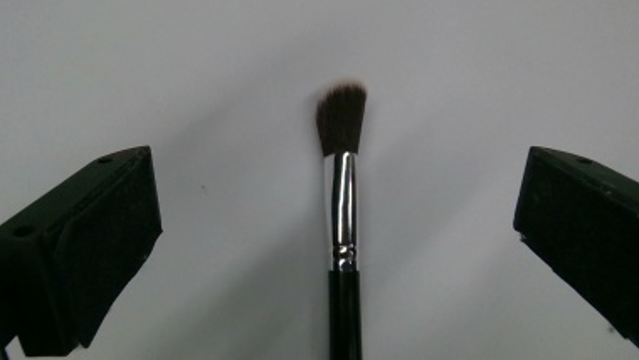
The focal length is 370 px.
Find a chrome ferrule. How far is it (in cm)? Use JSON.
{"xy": [340, 179], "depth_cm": 15.4}
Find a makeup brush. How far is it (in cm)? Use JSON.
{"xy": [340, 106], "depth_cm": 15.3}
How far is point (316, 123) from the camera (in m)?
0.162
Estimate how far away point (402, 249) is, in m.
0.153
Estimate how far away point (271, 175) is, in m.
0.159
